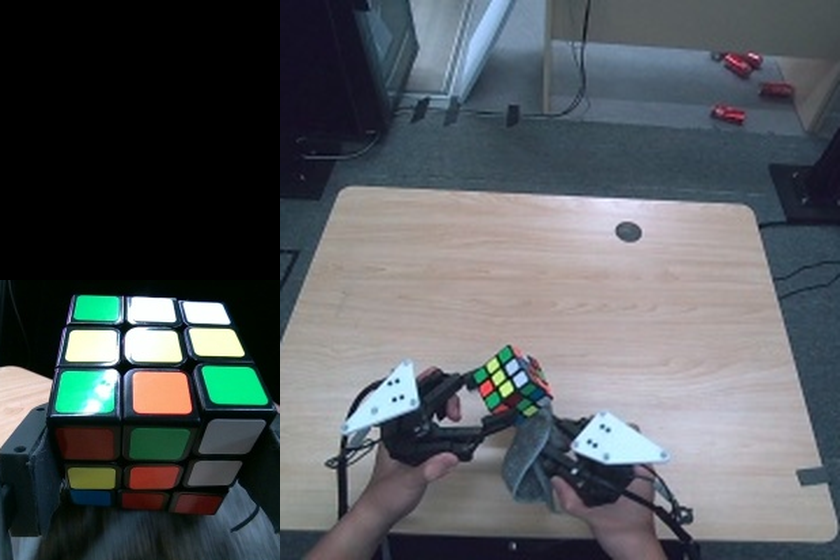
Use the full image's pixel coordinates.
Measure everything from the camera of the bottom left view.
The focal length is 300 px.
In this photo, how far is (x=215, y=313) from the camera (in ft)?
0.351

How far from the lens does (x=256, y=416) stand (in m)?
0.082

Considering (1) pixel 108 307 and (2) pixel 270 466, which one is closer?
(2) pixel 270 466

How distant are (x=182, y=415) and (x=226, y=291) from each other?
1.154m

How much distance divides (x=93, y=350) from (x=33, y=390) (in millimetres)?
509

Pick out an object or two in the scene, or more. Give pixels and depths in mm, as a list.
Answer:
- puzzle cube (158, 399): 82 mm

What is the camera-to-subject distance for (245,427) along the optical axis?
3.30 inches

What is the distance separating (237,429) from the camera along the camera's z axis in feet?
0.276

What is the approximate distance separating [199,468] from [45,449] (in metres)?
0.048

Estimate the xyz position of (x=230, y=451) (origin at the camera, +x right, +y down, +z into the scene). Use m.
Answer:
(0.027, 0.010, 0.091)

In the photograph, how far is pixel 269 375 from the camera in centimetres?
116.3

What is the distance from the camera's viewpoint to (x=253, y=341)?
113.3 cm

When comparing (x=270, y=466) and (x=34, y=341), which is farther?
(x=34, y=341)

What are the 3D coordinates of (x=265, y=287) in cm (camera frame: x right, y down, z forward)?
(43.6, -46.2, 104.9)

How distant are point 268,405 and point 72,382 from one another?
0.054m

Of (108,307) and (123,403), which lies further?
(108,307)

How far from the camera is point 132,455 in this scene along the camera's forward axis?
0.295ft

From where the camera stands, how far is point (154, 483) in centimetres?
10.1
